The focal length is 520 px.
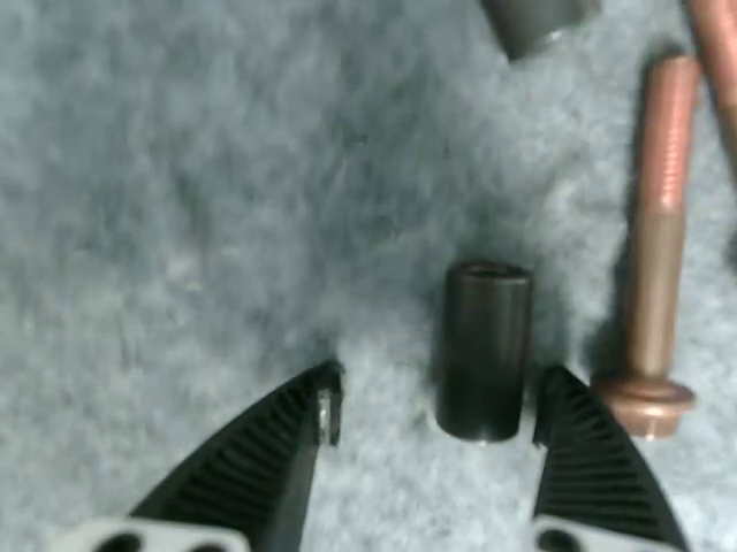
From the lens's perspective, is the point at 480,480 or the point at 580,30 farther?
the point at 480,480

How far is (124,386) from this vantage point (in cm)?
11.5

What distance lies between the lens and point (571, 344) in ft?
0.371

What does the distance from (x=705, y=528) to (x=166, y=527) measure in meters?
0.123

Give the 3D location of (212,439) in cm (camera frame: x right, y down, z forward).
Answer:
(-3.0, 2.9, 9.3)

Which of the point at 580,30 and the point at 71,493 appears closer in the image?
the point at 580,30

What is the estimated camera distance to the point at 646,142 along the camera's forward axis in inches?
3.99

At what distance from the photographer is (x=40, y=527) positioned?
0.402 feet

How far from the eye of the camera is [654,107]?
0.099m

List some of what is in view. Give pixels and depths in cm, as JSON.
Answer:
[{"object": "dark sleeve", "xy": [484, 351], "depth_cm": 10.1}, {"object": "copper bolt", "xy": [655, 254], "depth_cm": 10.2}]

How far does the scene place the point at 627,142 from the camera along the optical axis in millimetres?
104

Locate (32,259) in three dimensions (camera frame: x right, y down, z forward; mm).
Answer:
(-72, -4, 108)

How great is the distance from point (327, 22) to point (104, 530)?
90 mm

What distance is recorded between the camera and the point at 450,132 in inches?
4.07

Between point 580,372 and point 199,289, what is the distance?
0.278ft

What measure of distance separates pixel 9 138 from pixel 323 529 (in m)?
0.108

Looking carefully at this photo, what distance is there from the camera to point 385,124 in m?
0.103

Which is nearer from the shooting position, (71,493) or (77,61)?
(77,61)
